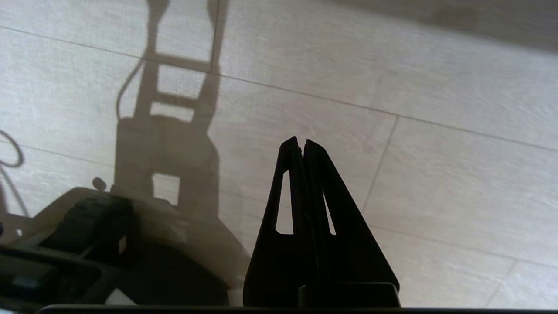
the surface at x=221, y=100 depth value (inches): 17
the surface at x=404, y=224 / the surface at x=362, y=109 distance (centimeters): 22
